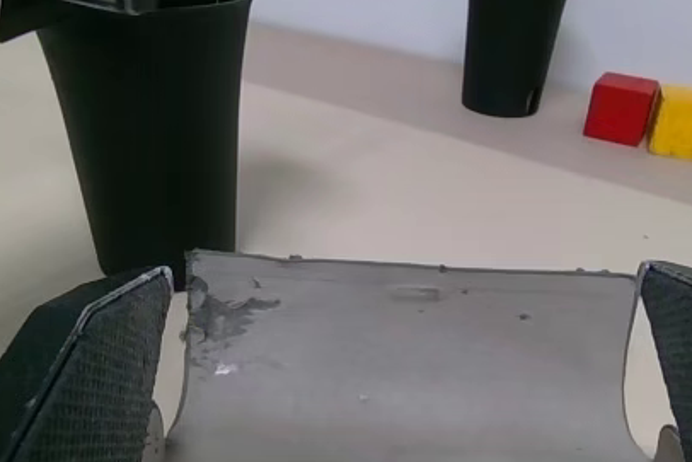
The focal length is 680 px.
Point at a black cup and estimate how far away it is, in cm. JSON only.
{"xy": [147, 84], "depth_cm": 21.5}
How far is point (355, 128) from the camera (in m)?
0.462
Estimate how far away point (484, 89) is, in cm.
49.7
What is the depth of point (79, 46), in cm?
20.5
